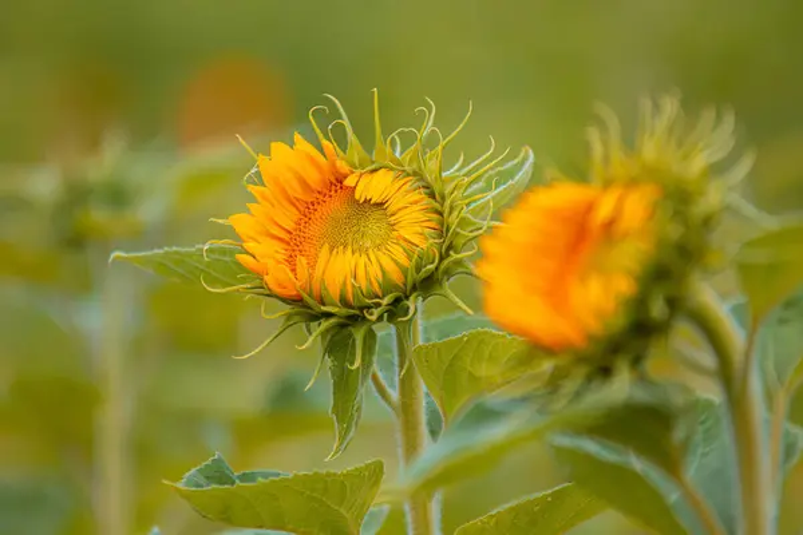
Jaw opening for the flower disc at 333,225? It measures about 0.088 m.
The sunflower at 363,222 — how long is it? 0.148 m end to end.
